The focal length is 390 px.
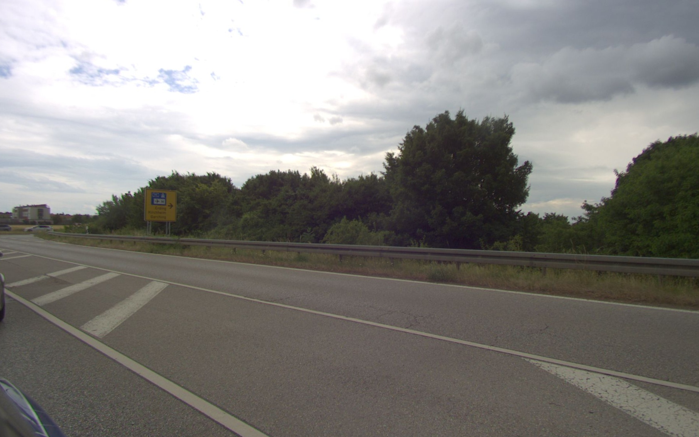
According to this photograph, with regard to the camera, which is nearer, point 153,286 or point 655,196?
point 153,286

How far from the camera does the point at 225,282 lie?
9.74 metres

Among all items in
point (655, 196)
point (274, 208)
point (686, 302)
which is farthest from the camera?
point (274, 208)

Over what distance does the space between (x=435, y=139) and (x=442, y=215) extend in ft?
13.3

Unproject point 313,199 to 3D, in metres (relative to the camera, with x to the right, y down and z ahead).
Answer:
(-2.61, -1.35, 28.31)

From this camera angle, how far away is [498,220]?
22475mm

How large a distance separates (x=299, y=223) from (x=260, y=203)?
21.0 ft

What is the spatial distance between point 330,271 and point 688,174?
10.4 metres

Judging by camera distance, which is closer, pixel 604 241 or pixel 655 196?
pixel 655 196

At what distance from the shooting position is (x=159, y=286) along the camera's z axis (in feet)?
29.6

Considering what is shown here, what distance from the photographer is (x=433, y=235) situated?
20.5 meters

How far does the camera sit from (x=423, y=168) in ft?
66.3

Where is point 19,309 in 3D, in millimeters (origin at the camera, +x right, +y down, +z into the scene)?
(-5915, 1576, 6705)

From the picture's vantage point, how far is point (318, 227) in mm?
26608

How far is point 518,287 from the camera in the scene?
8198 millimetres

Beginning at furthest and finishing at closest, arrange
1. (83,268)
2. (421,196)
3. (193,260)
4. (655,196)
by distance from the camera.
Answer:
1. (421,196)
2. (193,260)
3. (83,268)
4. (655,196)

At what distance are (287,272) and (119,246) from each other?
1675cm

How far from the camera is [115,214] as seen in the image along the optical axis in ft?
145

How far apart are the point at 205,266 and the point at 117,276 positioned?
304 centimetres

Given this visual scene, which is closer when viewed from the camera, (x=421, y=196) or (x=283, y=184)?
(x=421, y=196)

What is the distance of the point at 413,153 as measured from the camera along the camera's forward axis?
2135cm

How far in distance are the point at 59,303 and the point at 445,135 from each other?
1847cm

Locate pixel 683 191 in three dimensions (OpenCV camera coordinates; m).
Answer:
(9.29, -0.74, 11.06)
